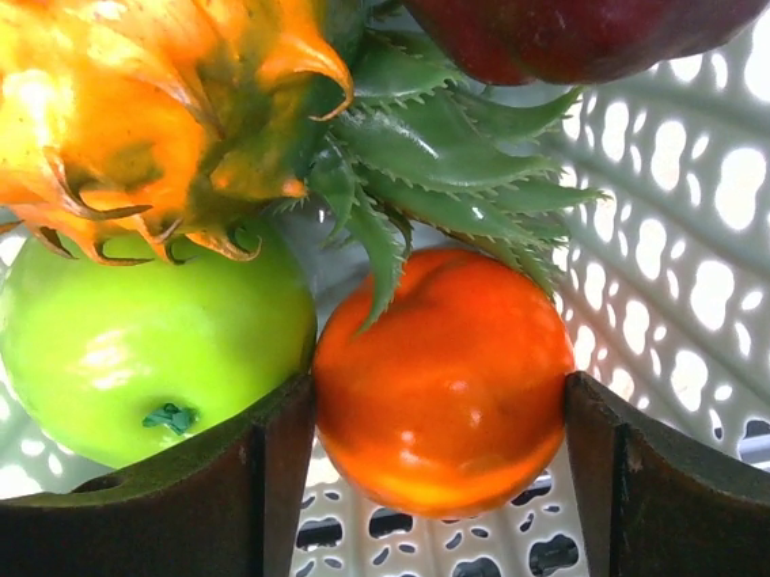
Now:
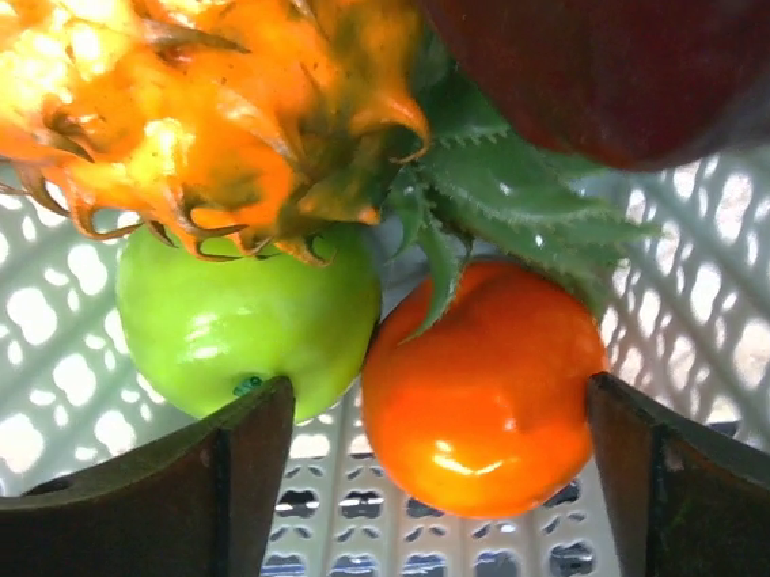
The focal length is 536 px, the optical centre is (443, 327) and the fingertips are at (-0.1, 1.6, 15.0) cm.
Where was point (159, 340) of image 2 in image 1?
[50, 376]
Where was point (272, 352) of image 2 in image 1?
[193, 373]
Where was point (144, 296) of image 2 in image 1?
[32, 328]
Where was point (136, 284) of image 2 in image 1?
[19, 314]
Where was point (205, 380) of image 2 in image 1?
[117, 417]
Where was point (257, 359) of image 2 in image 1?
[176, 383]
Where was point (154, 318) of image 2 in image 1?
[43, 352]
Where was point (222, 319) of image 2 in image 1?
[130, 339]
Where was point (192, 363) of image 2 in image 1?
[98, 396]
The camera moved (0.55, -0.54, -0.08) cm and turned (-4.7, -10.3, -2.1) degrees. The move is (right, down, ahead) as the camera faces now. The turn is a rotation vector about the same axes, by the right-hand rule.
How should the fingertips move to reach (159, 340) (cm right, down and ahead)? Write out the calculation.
Same point in image 1: (50, 376)
Lens distortion: small, but the point shifts too little to triangulate reliably
Depth ~ 13.5 cm
Right of the camera = (x - centre x) * depth / focal length = (159 - 443) * 13.5 / 536 = -7.2 cm
Down from the camera = (y - centre y) * depth / focal length = (340 - 327) * 13.5 / 536 = 0.3 cm
Offset = (right, down, depth) - fingertips = (-7.2, 0.3, 13.5) - (-0.1, 1.6, 15.0) = (-7.1, -1.3, -1.5) cm
Between the fingers? no
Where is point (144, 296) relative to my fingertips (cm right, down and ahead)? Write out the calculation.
Same point in image 1: (32, 328)
Lens distortion: small, but the point shifts too little to triangulate reliably
Depth ~ 13.5 cm
Right of the camera = (x - centre x) * depth / focal length = (144 - 443) * 13.5 / 536 = -7.5 cm
Down from the camera = (y - centre y) * depth / focal length = (296 - 327) * 13.5 / 536 = -0.8 cm
Offset = (right, down, depth) - fingertips = (-7.5, -0.8, 13.5) - (-0.1, 1.6, 15.0) = (-7.4, -2.4, -1.5) cm
Between the fingers? no
